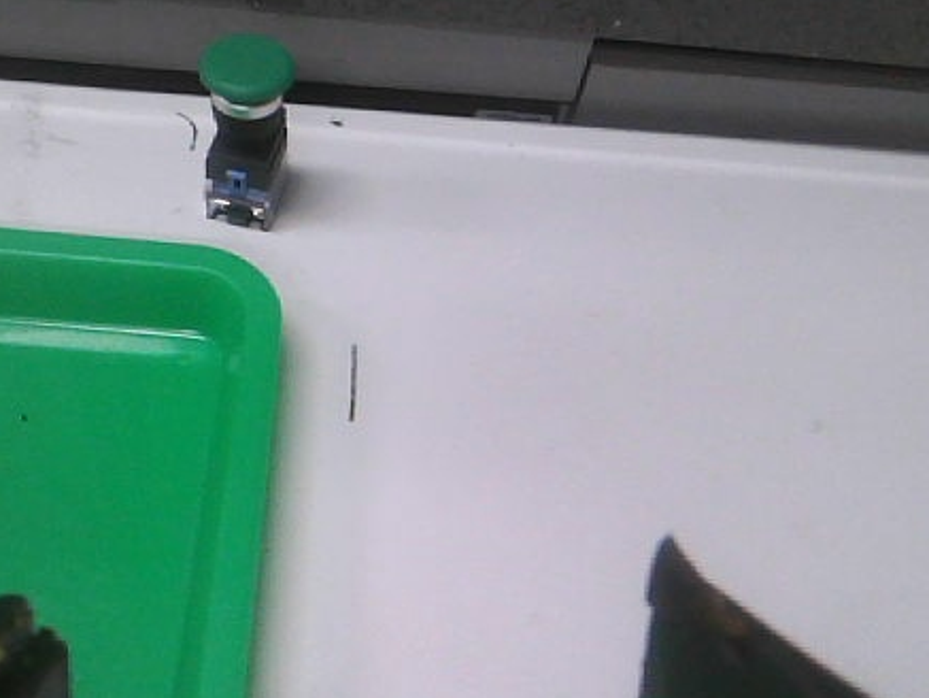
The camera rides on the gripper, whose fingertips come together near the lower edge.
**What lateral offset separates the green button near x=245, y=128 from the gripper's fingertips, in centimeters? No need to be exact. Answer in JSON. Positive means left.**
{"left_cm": 4}

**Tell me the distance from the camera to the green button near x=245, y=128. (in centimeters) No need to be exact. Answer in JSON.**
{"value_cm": 42}

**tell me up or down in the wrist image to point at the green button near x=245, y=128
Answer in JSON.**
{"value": "up"}

